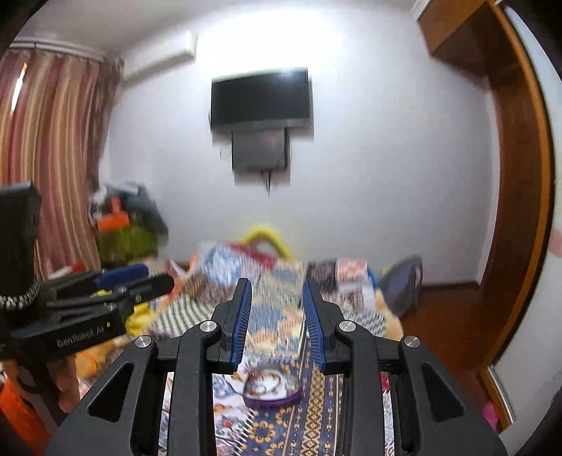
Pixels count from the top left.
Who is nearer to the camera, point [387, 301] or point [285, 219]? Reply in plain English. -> Point [387, 301] is closer to the camera.
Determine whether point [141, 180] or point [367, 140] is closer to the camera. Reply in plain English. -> Point [367, 140], I think.
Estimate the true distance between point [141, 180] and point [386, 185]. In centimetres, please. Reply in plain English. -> 208 cm or so.
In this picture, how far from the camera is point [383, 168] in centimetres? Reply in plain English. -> Roughly 135 cm from the viewpoint.
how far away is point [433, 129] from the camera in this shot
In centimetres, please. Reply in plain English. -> Estimated at 118 cm.
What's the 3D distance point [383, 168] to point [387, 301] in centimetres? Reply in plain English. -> approx 93 cm
